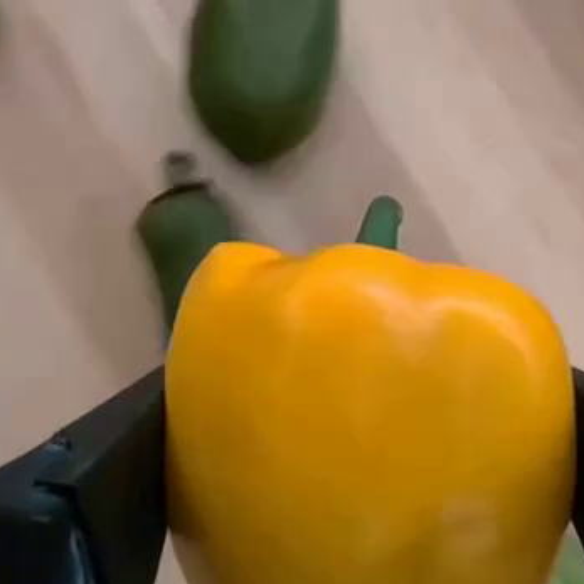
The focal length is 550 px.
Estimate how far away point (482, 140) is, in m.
0.216
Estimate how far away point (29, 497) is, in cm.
5.9
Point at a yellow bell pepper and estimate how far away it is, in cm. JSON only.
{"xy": [369, 419], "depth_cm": 7.3}
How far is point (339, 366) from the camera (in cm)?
7.3
